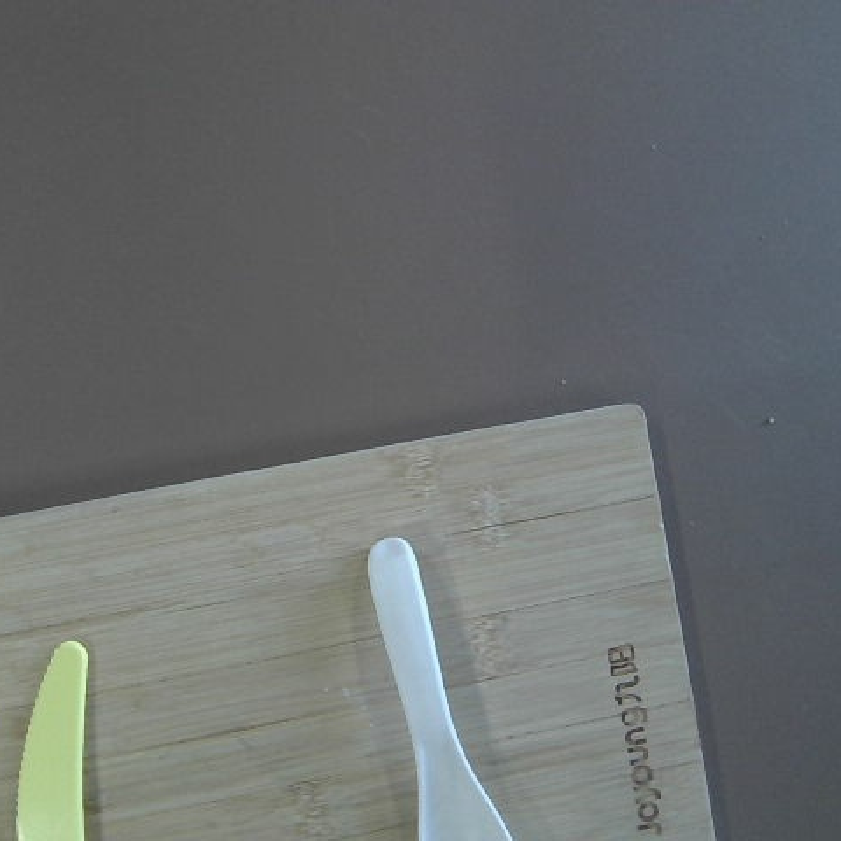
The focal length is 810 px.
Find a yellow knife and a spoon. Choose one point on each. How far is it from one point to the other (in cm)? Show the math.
Yellow knife: pixel (48, 801), depth ≈ 27.0 cm
Spoon: pixel (458, 810), depth ≈ 27.9 cm
Offset across the image ≈ 13.7 cm
Depth offset = 27.9 - 27.0 = 0.9 cm
Straight-line distance = √(offset across the image² + depth offset²) = √(13.7² + 0.9²) = 13.7 cm
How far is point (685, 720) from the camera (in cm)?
29.6
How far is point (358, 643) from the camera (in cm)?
28.5
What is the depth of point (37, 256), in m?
0.290
